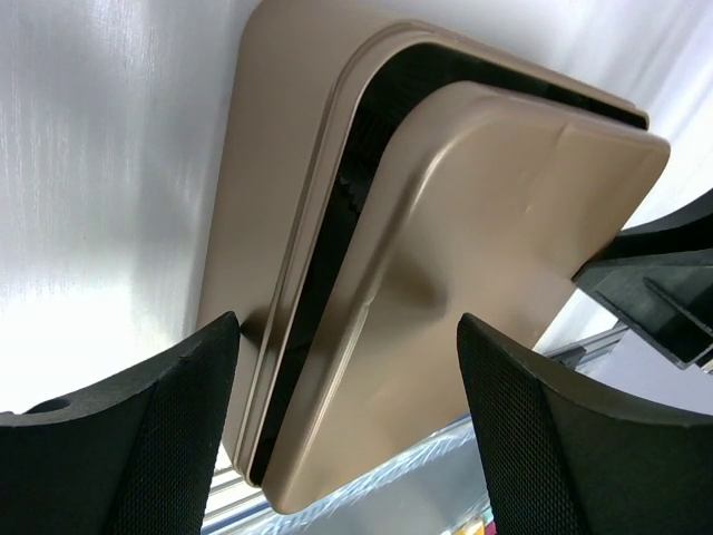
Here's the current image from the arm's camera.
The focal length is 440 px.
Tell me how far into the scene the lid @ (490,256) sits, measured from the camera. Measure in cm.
14.6
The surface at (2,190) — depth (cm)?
12.0
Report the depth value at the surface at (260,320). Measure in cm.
13.8
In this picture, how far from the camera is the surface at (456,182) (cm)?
10.7
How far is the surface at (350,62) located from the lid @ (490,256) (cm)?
7.9
